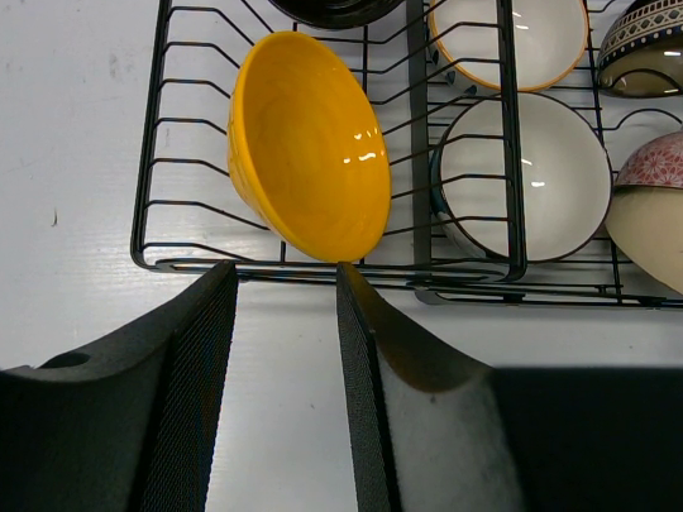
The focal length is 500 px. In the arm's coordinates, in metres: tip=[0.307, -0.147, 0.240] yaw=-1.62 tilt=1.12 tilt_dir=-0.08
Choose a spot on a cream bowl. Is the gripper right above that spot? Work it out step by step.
Cream bowl: at (566, 163)
Going straight down, the gripper lands at: (278, 307)
Error right in the picture ≈ 0.186 m
Error up in the picture ≈ 0.090 m
Picture right, in the arm's axes = (cos(yaw), sin(yaw)) = (cos(-1.62), sin(-1.62)) = (-0.049, -0.999)
Picture up, in the arm's axes = (-sin(yaw), cos(yaw)) = (0.999, -0.049)
Move = error right * picture right + error up * picture up = 0.186 * (-0.049, -0.999) + 0.090 * (0.999, -0.049) = (0.081, -0.190) m
Goal = tip + move = (0.307, -0.147) + (0.081, -0.190) = (0.388, -0.337) m
Length of the move = sqrt(0.081^2 + (-0.190)^2) = 0.207 m
Lined up (within 0.02 m)? 0.207 >= 0.02, so no
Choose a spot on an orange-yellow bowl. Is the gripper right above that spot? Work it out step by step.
Orange-yellow bowl: at (307, 154)
Going straight down, the gripper lands at: (278, 307)
Error right in the picture ≈ 0.014 m
Error up in the picture ≈ 0.080 m
Picture right, in the arm's axes = (cos(yaw), sin(yaw)) = (cos(-1.62), sin(-1.62)) = (-0.049, -0.999)
Picture up, in the arm's axes = (-sin(yaw), cos(yaw)) = (0.999, -0.049)
Move = error right * picture right + error up * picture up = 0.014 * (-0.049, -0.999) + 0.080 * (0.999, -0.049) = (0.079, -0.018) m
Goal = tip + move = (0.307, -0.147) + (0.079, -0.018) = (0.386, -0.165) m
Length of the move = sqrt(0.079^2 + (-0.018)^2) = 0.081 m
Lined up (within 0.02 m)? 0.081 >= 0.02, so no
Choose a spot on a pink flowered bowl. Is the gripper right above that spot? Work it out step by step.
Pink flowered bowl: at (676, 161)
Going straight down, the gripper lands at: (278, 307)
Error right in the picture ≈ 0.248 m
Error up in the picture ≈ 0.087 m
Picture right, in the arm's axes = (cos(yaw), sin(yaw)) = (cos(-1.62), sin(-1.62)) = (-0.049, -0.999)
Picture up, in the arm's axes = (-sin(yaw), cos(yaw)) = (0.999, -0.049)
Move = error right * picture right + error up * picture up = 0.248 * (-0.049, -0.999) + 0.087 * (0.999, -0.049) = (0.075, -0.252) m
Goal = tip + move = (0.307, -0.147) + (0.075, -0.252) = (0.382, -0.399) m
Length of the move = sqrt(0.075^2 + (-0.252)^2) = 0.263 m
Lined up (within 0.02 m)? 0.263 >= 0.02, so no
